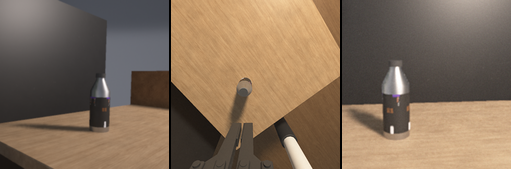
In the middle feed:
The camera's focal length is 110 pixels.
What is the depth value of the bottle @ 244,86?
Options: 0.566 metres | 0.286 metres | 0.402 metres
0.402 metres
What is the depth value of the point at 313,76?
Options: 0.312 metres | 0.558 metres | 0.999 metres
0.558 metres
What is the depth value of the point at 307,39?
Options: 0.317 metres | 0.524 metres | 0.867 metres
0.524 metres
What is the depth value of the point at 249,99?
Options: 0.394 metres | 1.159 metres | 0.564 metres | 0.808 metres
0.564 metres
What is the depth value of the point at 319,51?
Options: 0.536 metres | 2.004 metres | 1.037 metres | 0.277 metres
0.536 metres
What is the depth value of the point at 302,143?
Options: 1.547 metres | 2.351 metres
1.547 metres
